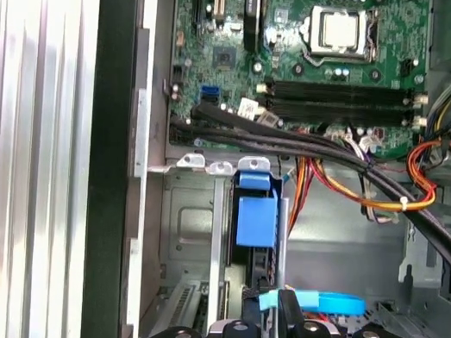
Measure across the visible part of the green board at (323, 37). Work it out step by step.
Actual span ≈ 24.2 cm
Opposite edges: (178, 37), (426, 37)
Span in the image = 426 - 178 = 248 px
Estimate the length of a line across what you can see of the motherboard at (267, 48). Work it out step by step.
Actual span ≈ 24.7 cm
Opposite edges: (173, 44), (427, 57)
Span in the image = √((427 - 173)² + (57 - 44)²) = 254 px
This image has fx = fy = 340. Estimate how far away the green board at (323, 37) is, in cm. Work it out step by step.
Depth = focal length × actual span / span in the image = 340 × 24.2 / 248 = 33.2 cm
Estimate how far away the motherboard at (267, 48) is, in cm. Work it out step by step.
Depth = focal length × actual span / span in the image = 340 × 24.7 / 254 = 33.1 cm
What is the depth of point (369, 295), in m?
0.345
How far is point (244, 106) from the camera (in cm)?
26.0
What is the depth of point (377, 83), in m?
0.331
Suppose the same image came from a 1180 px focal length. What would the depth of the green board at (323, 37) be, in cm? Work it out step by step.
Depth = focal length × actual span / span in the image = 1180 × 24.2 / 248 = 115.1 cm
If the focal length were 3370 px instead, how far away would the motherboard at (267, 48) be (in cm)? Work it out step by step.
Depth = focal length × actual span / span in the image = 3370 × 24.7 / 254 = 327.7 cm
